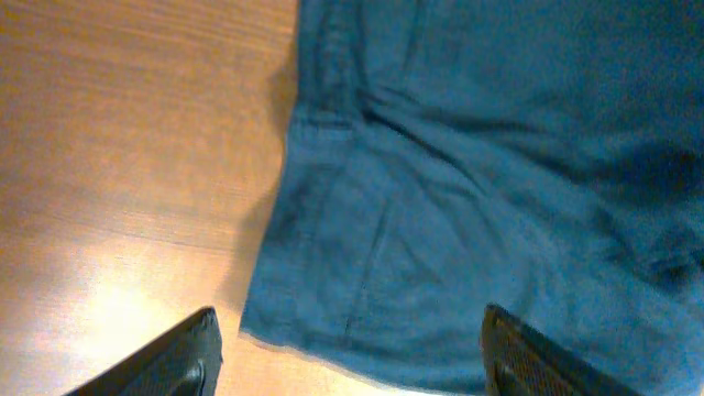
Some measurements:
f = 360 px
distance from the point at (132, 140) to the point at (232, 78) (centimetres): 9.4
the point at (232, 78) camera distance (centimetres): 28.3
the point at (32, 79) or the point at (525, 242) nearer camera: point at (32, 79)
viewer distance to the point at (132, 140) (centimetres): 28.3
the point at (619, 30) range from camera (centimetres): 30.7
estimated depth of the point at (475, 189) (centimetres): 32.2
